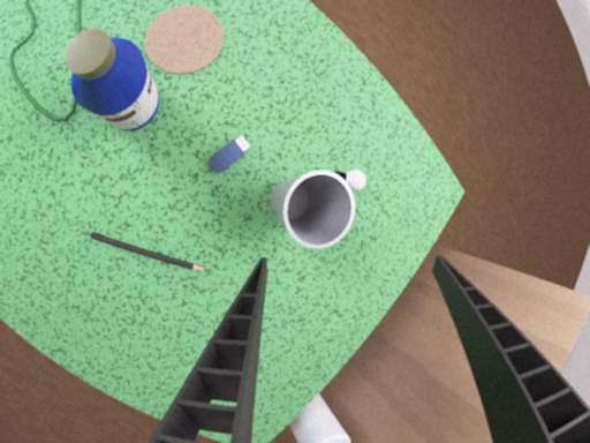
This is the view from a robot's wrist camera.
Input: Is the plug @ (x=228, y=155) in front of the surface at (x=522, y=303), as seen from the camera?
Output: yep
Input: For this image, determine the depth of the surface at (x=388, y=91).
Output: 34.8 centimeters
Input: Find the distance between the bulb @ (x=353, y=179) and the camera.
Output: 32.4 centimeters
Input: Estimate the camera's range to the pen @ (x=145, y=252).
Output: 27.3 centimeters
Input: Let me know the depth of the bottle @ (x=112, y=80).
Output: 14.2 centimeters
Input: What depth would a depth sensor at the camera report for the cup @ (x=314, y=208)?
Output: 31.8 centimeters
